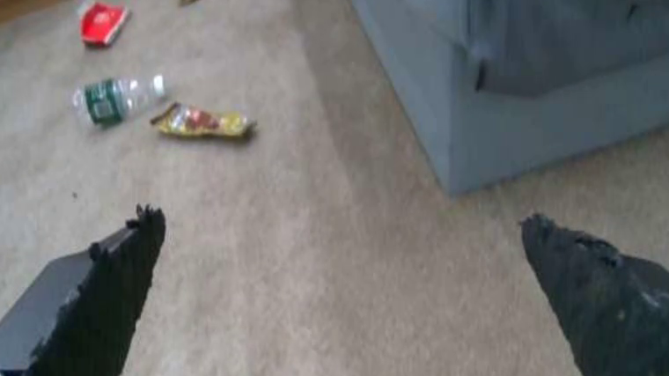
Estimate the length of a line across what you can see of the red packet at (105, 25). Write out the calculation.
Real size ~ 10.3 cm
Edges: (80, 20), (121, 29)
Size in pixels = sqrt((121 - 80)**2 + (29 - 20)**2) = 42 px
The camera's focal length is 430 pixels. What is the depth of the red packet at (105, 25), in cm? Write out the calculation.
Distance = focal length * real size / size in pixels = 430 * 10.3 / 42 = 105.5 cm
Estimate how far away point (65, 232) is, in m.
0.685
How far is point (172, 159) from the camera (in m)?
0.738
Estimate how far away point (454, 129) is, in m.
0.485
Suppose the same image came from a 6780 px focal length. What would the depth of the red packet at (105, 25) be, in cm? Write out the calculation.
Distance = focal length * real size / size in pixels = 6780 * 10.3 / 42 = 1662.7 cm
